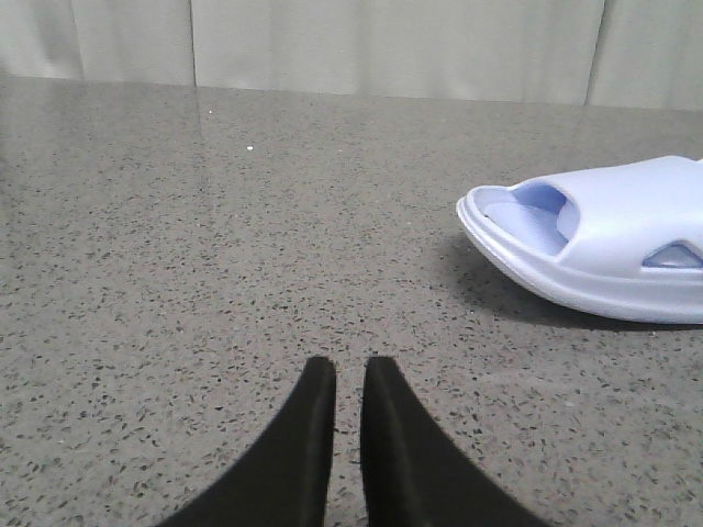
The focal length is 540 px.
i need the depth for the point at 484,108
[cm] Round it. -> Roughly 58 centimetres.
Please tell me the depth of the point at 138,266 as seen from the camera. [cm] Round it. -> Roughly 27 centimetres from the viewpoint.
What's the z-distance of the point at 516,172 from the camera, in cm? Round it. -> That's 42 centimetres.
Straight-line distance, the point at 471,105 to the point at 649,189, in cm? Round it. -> I'd say 35 centimetres.
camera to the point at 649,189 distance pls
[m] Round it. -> 0.26 metres from the camera.
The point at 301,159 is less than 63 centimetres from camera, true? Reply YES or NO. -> YES
